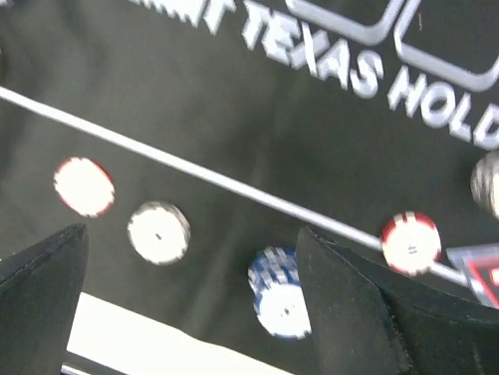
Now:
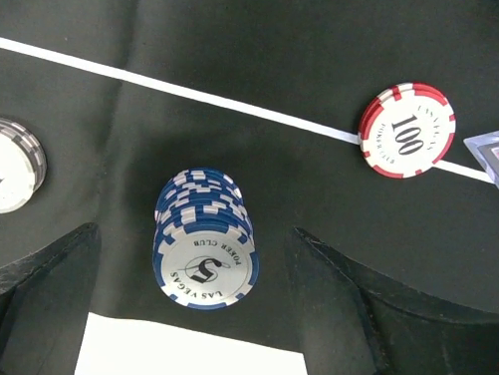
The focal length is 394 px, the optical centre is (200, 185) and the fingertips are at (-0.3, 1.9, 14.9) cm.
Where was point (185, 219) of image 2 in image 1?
[279, 277]
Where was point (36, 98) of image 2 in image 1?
[190, 195]
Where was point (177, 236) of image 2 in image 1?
[273, 286]
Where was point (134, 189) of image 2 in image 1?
[238, 254]
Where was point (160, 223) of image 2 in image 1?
[261, 277]
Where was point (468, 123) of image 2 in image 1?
[448, 242]
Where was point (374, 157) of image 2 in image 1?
[390, 256]
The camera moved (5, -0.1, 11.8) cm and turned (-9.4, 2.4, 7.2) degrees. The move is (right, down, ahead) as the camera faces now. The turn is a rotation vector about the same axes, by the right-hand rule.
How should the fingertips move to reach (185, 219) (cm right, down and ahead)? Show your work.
Match in image 1: (279, 277)
Lens distortion: small
Without the rotation = (279, 277) rotated by (9.4, -2.4, -7.2) degrees = (267, 201)
Shift in x = 267 − 185 = 82 px
Pixels from centre = 267 − 200 = 67 px
Depth = (focal length × move right − pixels from centre × move ahead) / shift = (394 × 5 − 67 × 11.8) / 82 = (1970 − 790.6) / 82 = 1179.4 / 82 = 14.4 cm
Right of the camera = (x − centre x) × depth / focal length = (185 − 200) × 14.4 / 394 = -0.5 cm
Down from the camera = (y − centre y) × depth / focal length = (219 − 185) × 14.4 / 394 = 1.2 cm
From the fingertips = (right, down, depth) − fingertips = (-0.5, 1.2, 14.4) − (-0.3, 1.9, 14.9) = (-0.2, -0.7, -0.5) cm
Would the fingertips close on that exact spot? yes
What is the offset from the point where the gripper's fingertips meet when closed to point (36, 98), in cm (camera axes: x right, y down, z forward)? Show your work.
Match in image 1: (190, 195)
Lens distortion: small
Without the rotation = (190, 195) rotated by (9.4, -2.4, -7.2) degrees = (171, 132)
Shift in x = 171 − 36 = 135 px
Pixels from centre = 171 − 200 = -29 px
Depth = (focal length × move right − pixels from centre × move ahead) / shift = (394 × 5 − (-29) × 11.8) / 135 = (1970 − (-342.2)) / 135 = 2312.2 / 135 = 17.1 cm
Right of the camera = (x − centre x) × depth / focal length = (36 − 200) × 17.1 / 394 = -7.1 cm
Down from the camera = (y − centre y) × depth / focal length = (98 − 185) × 17.1 / 394 = -3.8 cm
From the fingertips = (right, down, depth) − fingertips = (-7.1, -3.8, 17.1) − (-0.3, 1.9, 14.9) = (-6.8, -5.7, 2.2) cm
Would the fingertips close on that exact spot? no
